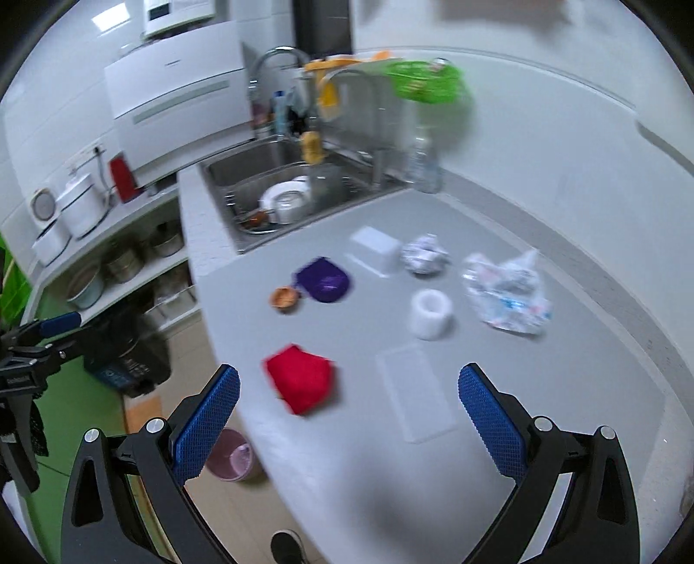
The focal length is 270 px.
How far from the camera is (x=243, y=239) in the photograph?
44.9 cm

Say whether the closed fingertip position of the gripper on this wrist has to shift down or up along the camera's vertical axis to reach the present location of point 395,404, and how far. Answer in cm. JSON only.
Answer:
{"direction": "down", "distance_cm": 7.5}

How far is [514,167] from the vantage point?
0.369m

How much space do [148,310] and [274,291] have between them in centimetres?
127.5

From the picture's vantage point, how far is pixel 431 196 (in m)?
0.526

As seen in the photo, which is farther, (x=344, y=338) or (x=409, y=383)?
(x=344, y=338)

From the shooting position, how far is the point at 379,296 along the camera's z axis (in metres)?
0.346

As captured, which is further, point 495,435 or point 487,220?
point 487,220

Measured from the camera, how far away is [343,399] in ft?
0.840

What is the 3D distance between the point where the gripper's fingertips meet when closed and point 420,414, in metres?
0.154

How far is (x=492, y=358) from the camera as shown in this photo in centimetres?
27.3

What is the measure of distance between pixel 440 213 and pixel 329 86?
356 millimetres

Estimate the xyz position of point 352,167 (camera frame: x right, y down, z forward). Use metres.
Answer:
(0.007, -0.340, 0.660)

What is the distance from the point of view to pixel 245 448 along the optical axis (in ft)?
2.817

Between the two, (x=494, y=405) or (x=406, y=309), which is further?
(x=406, y=309)

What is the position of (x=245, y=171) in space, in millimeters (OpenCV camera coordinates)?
(-431, -507, 957)

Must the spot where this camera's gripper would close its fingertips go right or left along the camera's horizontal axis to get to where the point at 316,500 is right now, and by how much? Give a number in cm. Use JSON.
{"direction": "left", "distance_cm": 3.1}

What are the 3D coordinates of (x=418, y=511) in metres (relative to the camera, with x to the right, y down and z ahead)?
(0.061, 0.195, 0.173)

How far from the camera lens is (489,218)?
463 mm

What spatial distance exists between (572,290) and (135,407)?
1.770 meters

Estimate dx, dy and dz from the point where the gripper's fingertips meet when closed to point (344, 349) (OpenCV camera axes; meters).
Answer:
(-0.007, 0.026, 0.167)

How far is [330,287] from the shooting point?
0.349 metres

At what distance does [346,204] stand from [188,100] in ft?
2.671

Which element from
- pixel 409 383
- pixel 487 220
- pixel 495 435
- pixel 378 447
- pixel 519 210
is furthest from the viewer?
pixel 487 220

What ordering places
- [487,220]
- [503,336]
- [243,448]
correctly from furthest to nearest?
[243,448]
[487,220]
[503,336]

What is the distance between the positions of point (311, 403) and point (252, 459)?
0.735 meters

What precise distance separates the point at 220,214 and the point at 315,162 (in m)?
0.281
